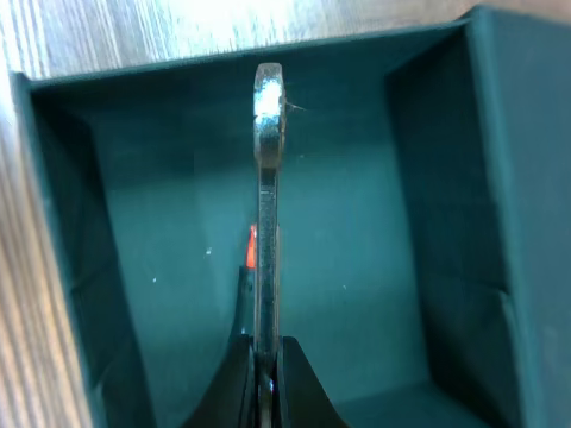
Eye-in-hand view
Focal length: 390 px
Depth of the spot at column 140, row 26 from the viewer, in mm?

212

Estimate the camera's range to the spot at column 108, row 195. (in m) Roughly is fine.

0.21

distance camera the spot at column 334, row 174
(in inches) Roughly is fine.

9

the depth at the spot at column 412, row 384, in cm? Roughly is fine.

25

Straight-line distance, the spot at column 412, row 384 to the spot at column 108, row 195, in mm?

220

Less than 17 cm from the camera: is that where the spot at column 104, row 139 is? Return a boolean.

false

